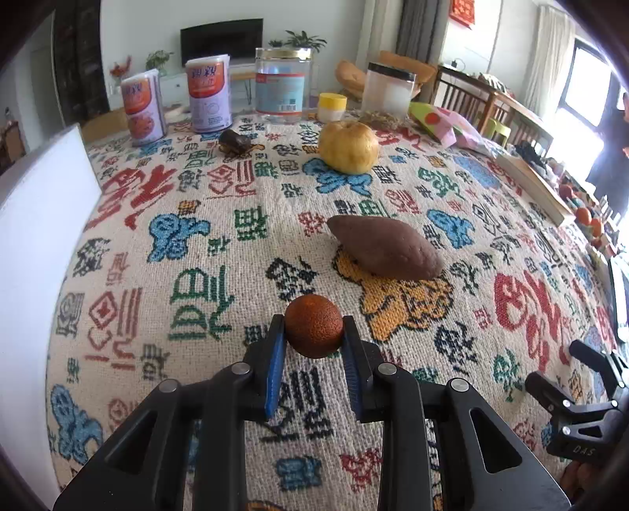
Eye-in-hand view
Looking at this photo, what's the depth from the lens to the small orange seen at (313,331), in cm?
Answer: 9.8 cm
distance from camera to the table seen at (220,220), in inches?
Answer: 7.5 in
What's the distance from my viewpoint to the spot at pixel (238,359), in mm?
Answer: 124 mm
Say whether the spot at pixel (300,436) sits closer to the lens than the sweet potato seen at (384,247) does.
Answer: yes
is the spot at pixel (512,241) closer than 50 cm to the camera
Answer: yes
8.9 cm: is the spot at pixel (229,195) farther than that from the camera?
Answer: yes
